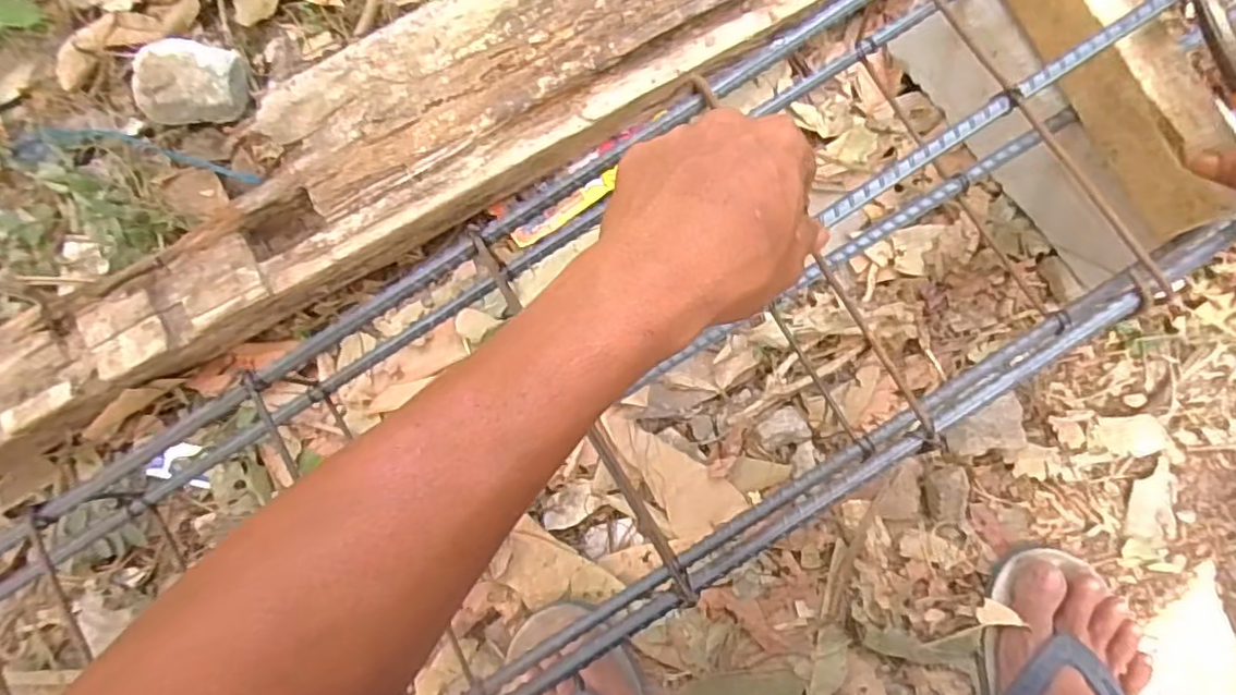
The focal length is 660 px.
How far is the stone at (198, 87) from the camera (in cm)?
55.8
